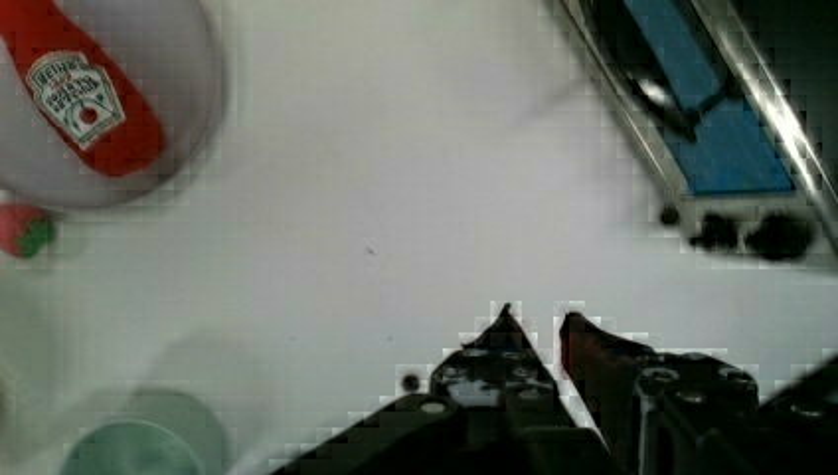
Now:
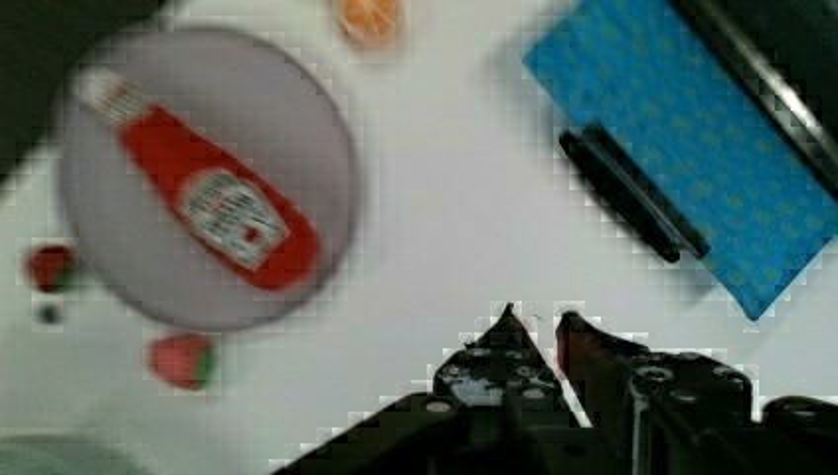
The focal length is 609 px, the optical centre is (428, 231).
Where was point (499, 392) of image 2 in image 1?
on the gripper
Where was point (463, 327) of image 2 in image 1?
hidden
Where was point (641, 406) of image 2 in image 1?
on the gripper
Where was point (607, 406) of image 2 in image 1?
on the gripper
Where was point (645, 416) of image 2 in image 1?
on the gripper
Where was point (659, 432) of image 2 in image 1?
on the gripper
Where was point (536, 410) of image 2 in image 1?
on the gripper
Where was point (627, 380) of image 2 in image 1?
on the gripper
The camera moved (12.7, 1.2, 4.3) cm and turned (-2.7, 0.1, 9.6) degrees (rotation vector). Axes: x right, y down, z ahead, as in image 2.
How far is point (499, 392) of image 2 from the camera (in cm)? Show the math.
In image 1: it moves with the camera, so can't triangulate
Depth by eye: about 11.6 cm
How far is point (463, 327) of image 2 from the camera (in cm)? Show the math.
In image 1: hidden, so can't triangulate
Depth by eye: about 52.6 cm
